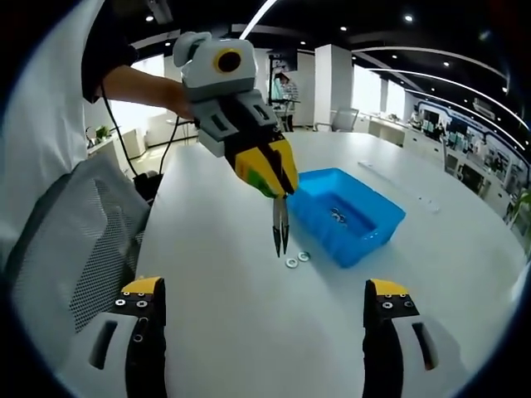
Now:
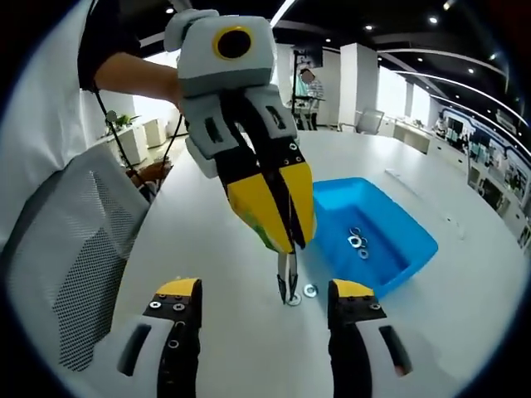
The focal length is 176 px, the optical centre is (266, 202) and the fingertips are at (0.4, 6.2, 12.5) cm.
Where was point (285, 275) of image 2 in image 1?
[279, 224]
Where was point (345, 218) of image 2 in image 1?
[325, 202]
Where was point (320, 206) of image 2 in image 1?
[304, 192]
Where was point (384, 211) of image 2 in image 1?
[357, 193]
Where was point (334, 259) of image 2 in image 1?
[319, 231]
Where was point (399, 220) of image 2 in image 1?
[370, 198]
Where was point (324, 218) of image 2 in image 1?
[308, 202]
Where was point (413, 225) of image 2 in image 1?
[382, 201]
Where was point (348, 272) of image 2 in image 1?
[330, 239]
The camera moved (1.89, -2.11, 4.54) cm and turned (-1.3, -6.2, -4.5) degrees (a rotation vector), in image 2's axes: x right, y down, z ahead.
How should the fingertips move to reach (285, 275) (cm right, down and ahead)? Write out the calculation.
Same point in image 1: (279, 224)
Lens distortion: too large to triangulate
Depth ≈ 11.5 cm
Right of the camera ≈ 1.3 cm
Down from the camera ≈ 5.1 cm
From the fingertips = (right, down, depth) - fingertips = (1.3, 5.1, 11.5) - (0.4, 6.2, 12.5) = (0.9, -1.1, -1.0) cm
If I closed now, would that point be between the fingertips? maybe
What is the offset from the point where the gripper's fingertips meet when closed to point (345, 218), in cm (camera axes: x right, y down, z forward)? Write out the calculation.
Same point in image 1: (325, 202)
Lens distortion: too large to triangulate
Depth ≈ 24.6 cm
Right of the camera ≈ 12.0 cm
Down from the camera ≈ 2.4 cm
From the fingertips = (right, down, depth) - fingertips = (12.0, 2.4, 24.6) - (0.4, 6.2, 12.5) = (11.6, -3.8, 12.1) cm
If I closed now, would that point be between the fingertips? no
